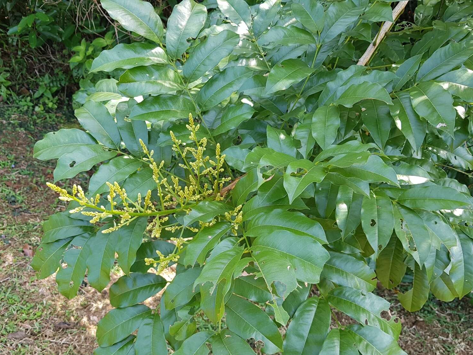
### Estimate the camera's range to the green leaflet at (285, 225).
89.7 centimeters

